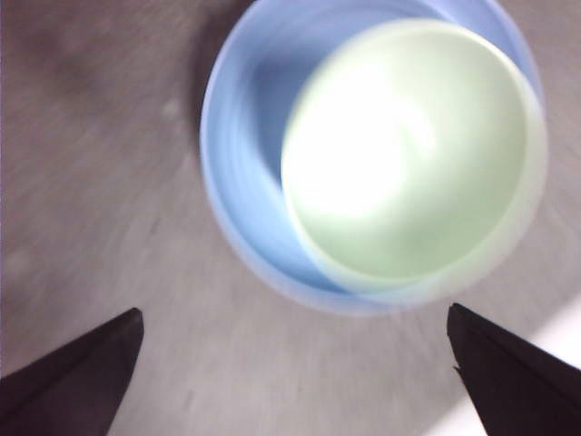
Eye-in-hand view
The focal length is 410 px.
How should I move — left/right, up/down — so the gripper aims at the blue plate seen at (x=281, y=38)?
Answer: 10 mm left; 84 mm up
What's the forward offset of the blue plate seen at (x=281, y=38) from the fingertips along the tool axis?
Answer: 144 mm
